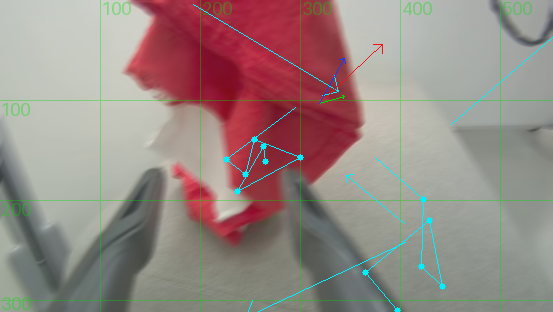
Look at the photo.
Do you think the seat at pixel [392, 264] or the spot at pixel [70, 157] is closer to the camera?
The seat at pixel [392, 264].

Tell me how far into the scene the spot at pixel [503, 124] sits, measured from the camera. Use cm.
Around 125 centimetres.

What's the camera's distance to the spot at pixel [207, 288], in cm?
Around 29 centimetres.

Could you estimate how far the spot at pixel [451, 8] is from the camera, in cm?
Around 105 centimetres.

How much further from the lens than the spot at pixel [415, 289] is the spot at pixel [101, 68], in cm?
Around 45 centimetres.

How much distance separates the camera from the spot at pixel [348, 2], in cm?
Around 106 centimetres.

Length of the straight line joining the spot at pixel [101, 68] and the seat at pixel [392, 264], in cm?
Around 78 centimetres.

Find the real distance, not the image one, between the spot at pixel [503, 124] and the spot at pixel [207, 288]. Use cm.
Around 135 centimetres.

